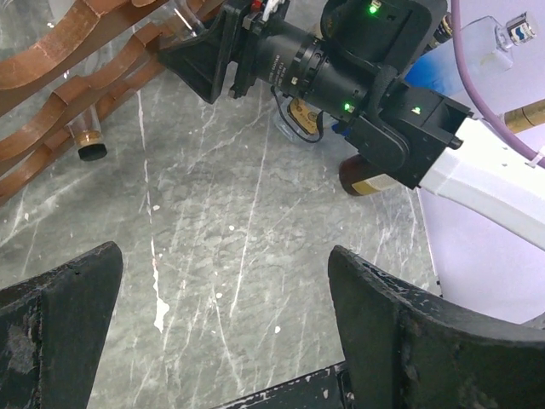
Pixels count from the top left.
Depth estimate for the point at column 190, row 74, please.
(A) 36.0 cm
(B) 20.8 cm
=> (A)
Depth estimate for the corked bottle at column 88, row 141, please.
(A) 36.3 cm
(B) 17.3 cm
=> (A)
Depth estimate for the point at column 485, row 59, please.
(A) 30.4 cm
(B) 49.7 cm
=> (B)
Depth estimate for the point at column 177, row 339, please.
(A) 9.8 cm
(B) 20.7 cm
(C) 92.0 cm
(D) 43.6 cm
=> (D)
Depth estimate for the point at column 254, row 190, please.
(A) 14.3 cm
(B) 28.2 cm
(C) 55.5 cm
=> (C)
